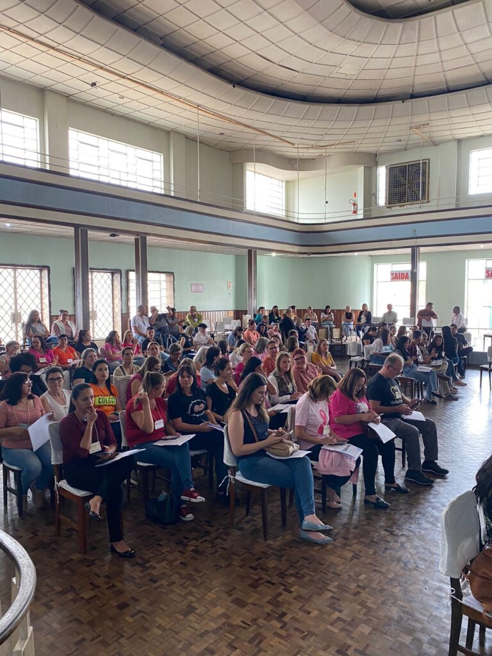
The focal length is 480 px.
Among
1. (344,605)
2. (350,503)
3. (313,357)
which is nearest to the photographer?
(344,605)

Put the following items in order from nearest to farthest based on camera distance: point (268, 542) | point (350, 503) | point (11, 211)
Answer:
1. point (268, 542)
2. point (350, 503)
3. point (11, 211)

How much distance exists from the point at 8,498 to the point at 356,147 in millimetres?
15706

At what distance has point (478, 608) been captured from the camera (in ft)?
7.14

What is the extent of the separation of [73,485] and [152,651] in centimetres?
137

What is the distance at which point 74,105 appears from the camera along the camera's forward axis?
1241cm

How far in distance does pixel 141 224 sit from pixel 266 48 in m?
4.80

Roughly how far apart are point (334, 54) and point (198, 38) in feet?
10.4

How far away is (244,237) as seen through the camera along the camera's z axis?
14078 mm

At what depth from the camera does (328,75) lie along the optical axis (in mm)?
12148

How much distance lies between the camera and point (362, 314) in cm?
1476

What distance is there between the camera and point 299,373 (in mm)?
5719

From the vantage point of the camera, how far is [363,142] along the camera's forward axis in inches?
633

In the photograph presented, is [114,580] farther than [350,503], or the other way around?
[350,503]

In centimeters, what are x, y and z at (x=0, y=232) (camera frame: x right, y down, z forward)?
(-622, -241, 1211)

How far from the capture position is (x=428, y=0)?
9.63m

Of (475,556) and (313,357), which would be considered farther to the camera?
(313,357)

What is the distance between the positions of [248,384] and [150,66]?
9.30 m

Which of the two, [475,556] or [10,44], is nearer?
[475,556]

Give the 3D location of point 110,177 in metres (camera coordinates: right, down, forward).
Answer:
(-3.55, -3.95, 12.54)

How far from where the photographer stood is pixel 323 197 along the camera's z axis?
1894cm

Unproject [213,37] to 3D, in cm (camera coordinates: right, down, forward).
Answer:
(-68, -612, 1007)

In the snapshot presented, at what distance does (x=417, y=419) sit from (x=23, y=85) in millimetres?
11619
